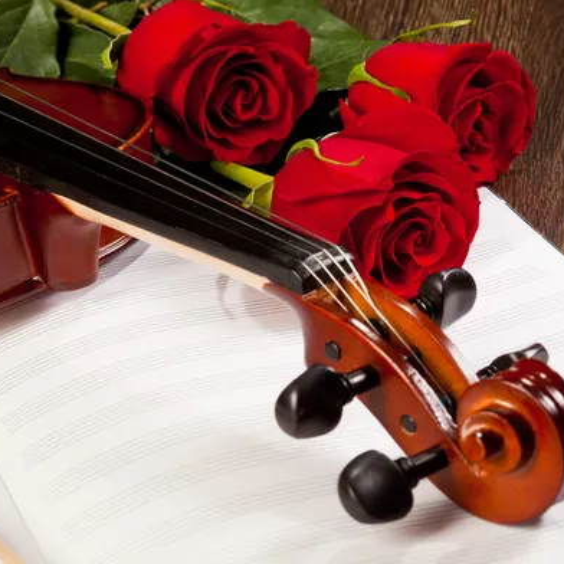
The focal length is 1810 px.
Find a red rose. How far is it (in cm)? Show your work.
Position in the image: (386, 196)
Edges: (285, 166), (476, 223)
Size in pixels = √((476 − 285)² + (223 − 166)²) = 199 px
True size ≈ 7.1 cm
Distance from the camera = focal length × true size / size in pixels = 1810 × 7.1 / 199 = 64.6 cm
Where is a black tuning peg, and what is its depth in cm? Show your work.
Position in the image: (386, 484)
Edges: (343, 502), (446, 456)
Size in pixels = √((446 − 343)² + (502 − 456)²) = 113 px
True size ≈ 3.3 cm
Distance from the camera = focal length × true size / size in pixels = 1810 × 3.3 / 113 = 52.9 cm
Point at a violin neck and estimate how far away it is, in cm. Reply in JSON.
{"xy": [53, 158], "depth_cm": 64.4}
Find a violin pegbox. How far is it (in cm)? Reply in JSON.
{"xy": [433, 406], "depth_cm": 55.0}
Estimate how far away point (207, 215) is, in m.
0.604
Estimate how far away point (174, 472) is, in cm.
61.4
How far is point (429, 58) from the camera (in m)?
0.687
